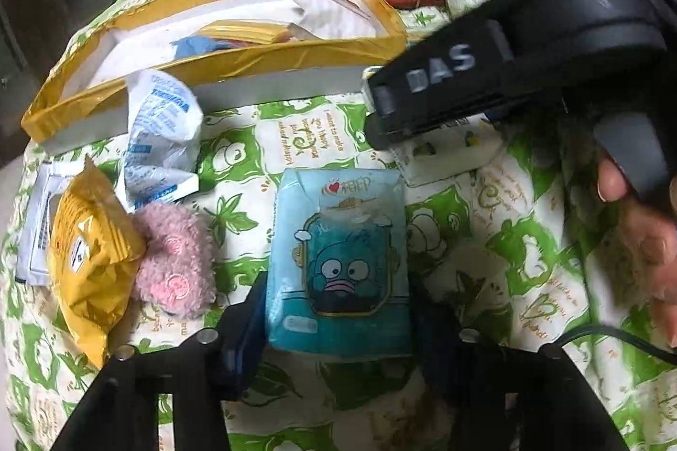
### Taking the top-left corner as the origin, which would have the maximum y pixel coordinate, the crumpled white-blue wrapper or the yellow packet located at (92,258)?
the yellow packet

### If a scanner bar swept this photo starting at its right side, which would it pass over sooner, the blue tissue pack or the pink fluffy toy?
the blue tissue pack

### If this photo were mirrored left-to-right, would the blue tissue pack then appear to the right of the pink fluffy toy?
no

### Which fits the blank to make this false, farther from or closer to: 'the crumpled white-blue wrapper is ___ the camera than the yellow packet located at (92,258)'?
closer to

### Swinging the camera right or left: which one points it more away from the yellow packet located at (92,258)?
right

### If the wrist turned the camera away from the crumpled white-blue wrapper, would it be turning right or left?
right

